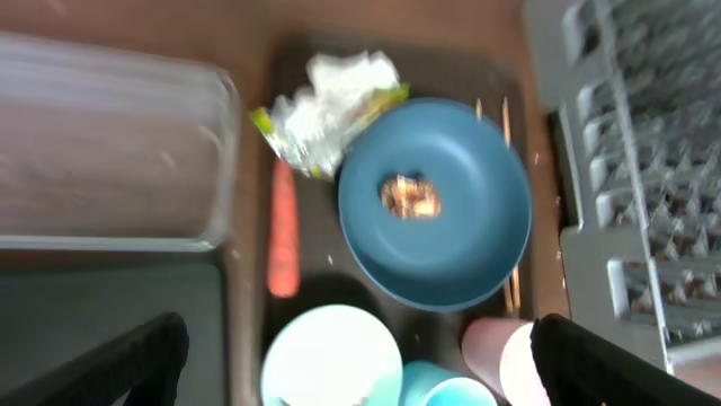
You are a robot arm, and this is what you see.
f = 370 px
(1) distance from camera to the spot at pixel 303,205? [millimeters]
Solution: 368 mm.
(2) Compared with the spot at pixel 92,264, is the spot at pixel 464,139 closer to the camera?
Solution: No.
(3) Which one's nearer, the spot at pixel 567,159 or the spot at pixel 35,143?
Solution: The spot at pixel 35,143.
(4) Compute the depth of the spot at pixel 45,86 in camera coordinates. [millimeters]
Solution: 325 mm.
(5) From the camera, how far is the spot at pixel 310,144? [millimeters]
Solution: 354 mm.
